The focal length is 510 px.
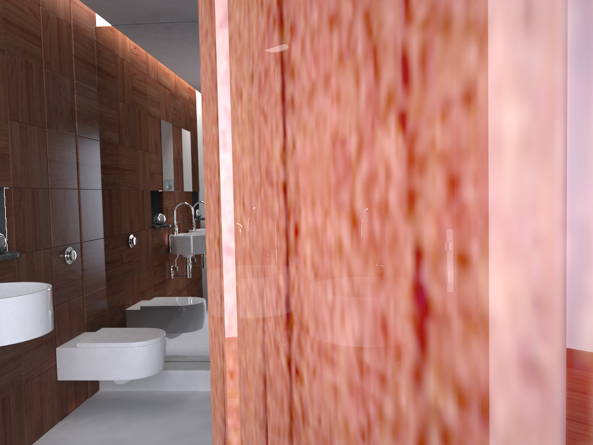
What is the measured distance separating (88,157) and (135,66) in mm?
657

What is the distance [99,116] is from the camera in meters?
3.33

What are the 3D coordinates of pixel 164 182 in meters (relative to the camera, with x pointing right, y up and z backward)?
(-0.85, 0.26, -3.32)

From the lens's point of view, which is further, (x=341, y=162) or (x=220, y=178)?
(x=220, y=178)

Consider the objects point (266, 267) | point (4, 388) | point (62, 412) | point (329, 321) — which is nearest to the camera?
point (329, 321)

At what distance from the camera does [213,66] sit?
516 mm

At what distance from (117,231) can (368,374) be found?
334cm

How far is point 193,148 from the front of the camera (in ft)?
10.8

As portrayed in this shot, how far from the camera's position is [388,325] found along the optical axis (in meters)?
0.23

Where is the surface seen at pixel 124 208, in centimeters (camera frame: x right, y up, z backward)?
(-112, 9, -335)

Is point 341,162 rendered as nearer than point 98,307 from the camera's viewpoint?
Yes

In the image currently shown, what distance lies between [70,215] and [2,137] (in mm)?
684

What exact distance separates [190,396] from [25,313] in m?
1.50

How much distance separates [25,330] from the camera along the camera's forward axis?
1856 mm

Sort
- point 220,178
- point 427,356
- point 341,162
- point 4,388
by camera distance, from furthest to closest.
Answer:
point 4,388 > point 220,178 > point 341,162 > point 427,356

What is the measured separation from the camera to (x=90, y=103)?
127 inches

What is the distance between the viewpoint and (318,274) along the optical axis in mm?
299

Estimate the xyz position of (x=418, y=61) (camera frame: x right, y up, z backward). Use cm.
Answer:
(5, 6, -20)

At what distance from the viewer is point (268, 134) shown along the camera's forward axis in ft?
1.22

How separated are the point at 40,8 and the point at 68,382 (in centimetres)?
204

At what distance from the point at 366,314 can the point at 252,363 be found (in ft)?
0.73

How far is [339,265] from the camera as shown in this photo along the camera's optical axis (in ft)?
0.89

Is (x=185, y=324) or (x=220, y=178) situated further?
(x=185, y=324)
